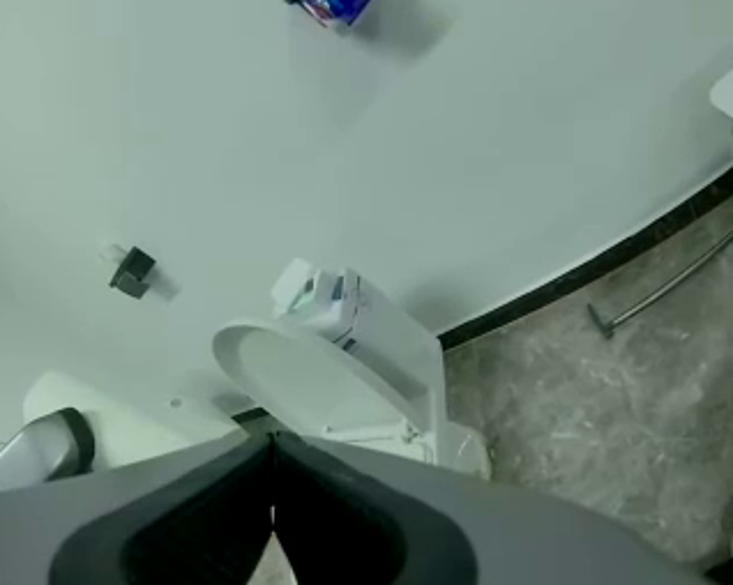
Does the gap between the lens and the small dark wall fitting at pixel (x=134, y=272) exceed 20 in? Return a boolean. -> True
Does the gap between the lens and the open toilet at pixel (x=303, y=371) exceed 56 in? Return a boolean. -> False
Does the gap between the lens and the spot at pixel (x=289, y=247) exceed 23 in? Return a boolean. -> True
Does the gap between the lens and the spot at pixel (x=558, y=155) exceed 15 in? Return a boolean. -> True
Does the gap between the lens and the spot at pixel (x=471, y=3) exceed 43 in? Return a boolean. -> False
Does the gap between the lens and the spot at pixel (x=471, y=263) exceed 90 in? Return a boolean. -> False
